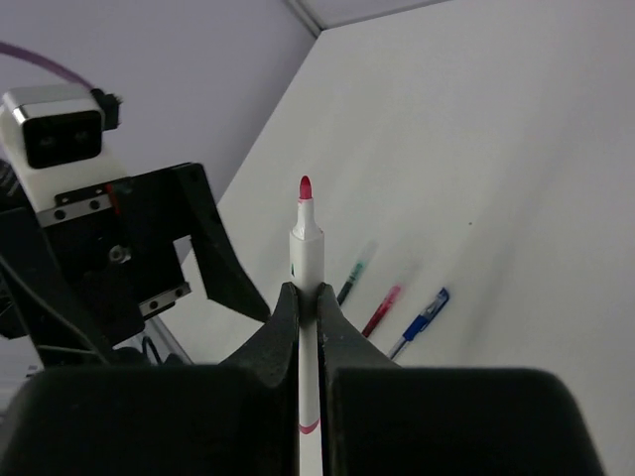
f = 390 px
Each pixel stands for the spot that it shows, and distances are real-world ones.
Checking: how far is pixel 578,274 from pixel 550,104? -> 19.7 centimetres or so.
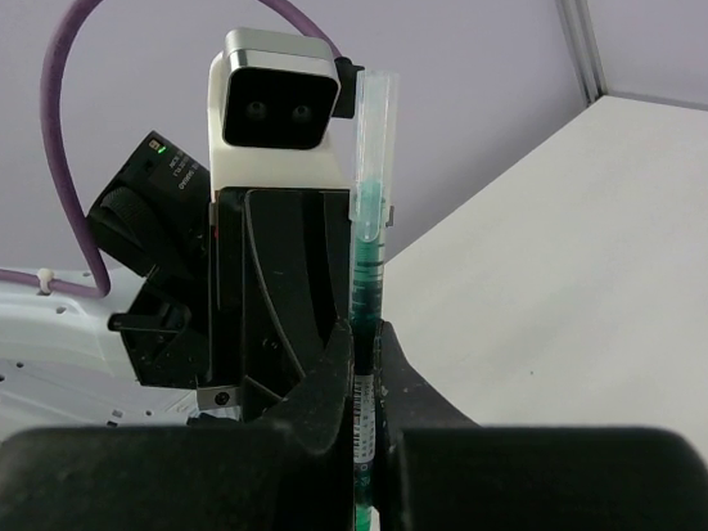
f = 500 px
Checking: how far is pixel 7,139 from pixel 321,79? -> 55.8 centimetres or so.
